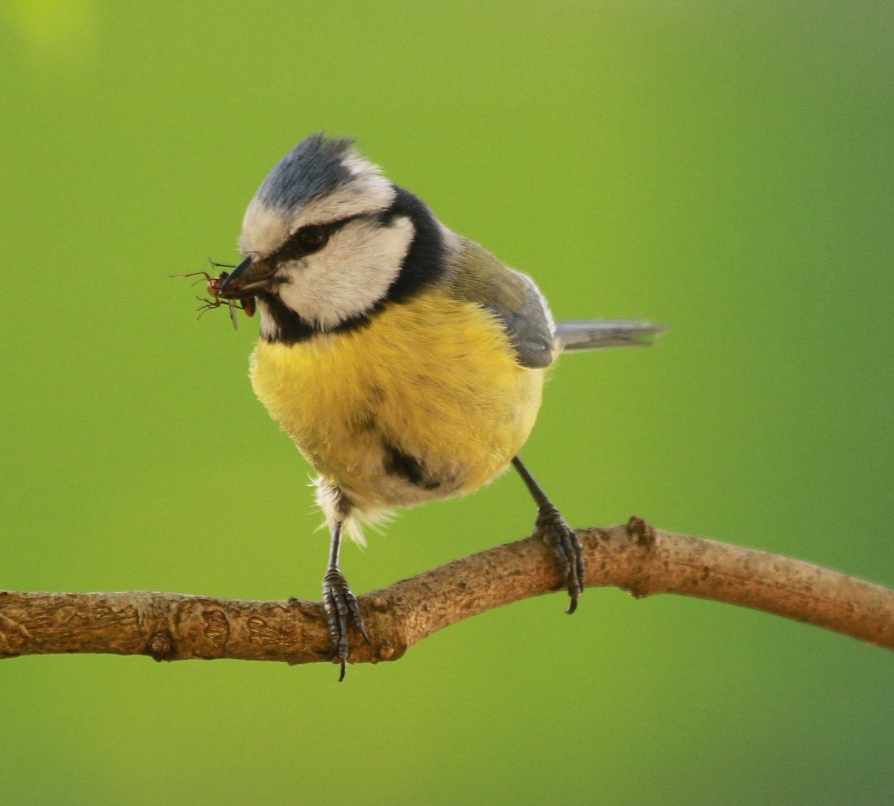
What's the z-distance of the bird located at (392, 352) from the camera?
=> The bird located at (392, 352) has a depth from the camera of 24.0 centimetres.
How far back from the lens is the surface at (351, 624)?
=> In this image, the depth of the surface at (351, 624) is roughly 23.1 centimetres.
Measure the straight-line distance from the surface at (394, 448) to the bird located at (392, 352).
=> Between the surface at (394, 448) and the bird located at (392, 352), the distance is 1.7 centimetres.
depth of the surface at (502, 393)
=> The z-distance from the camera to the surface at (502, 393) is 25.2 centimetres.
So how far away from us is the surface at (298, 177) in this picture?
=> The camera depth at the surface at (298, 177) is 23.1 centimetres.
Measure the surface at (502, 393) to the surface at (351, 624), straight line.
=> The distance of the surface at (502, 393) from the surface at (351, 624) is about 4.8 centimetres.
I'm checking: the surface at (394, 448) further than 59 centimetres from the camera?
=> Nope
